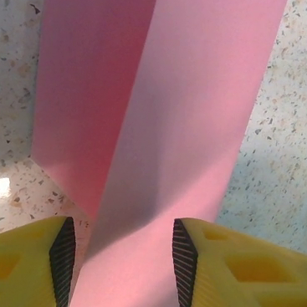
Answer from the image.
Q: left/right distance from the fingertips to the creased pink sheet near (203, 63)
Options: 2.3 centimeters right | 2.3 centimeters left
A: 2.3 centimeters right
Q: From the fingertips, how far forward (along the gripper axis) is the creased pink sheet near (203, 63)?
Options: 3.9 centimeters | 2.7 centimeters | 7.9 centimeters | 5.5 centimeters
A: 2.7 centimeters
